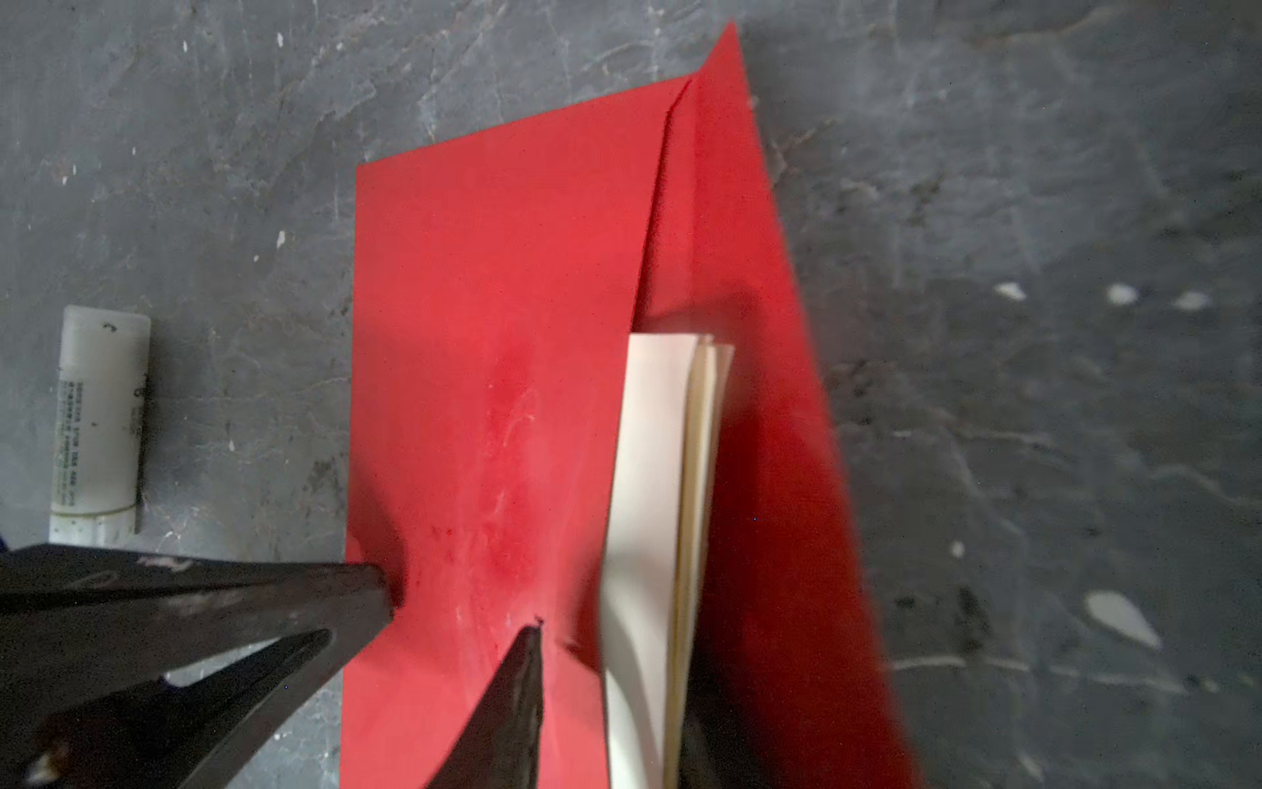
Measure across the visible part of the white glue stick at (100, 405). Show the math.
Physical span ≈ 8.3 cm
Endpoints: (93, 515), (107, 310)
Apparent span = sqrt((107 - 93)^2 + (515 - 310)^2) = 205 px
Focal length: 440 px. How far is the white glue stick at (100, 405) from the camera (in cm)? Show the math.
Distance = focal length * physical span / apparent span = 440 * 8.3 / 205 = 17.8 cm
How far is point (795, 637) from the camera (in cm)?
8.4
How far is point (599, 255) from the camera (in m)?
0.104
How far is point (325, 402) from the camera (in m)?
0.149
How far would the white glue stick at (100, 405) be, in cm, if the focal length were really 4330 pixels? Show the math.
Distance = focal length * physical span / apparent span = 4330 * 8.3 / 205 = 175.3 cm
